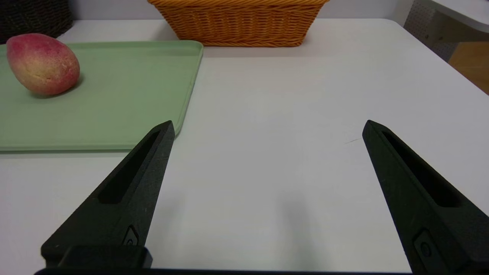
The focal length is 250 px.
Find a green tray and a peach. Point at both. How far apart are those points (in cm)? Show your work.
Green tray: at (115, 115), depth ≈ 30.1 cm
Peach: at (43, 64), depth ≈ 29.9 cm
Offset across the image ≈ 10.7 cm
Depth offset = 30.1 - 29.9 = 0.2 cm
Total distance = sqrt(offset across the image^2 + depth offset^2) = sqrt(10.7^2 + 0.2^2) = 10.7 cm
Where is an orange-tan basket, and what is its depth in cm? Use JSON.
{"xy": [237, 23], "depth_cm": 40.4}
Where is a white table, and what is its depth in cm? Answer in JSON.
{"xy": [290, 115], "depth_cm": 30.1}
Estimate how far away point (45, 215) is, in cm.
20.4
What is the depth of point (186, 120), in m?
0.297
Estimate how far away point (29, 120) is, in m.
0.295
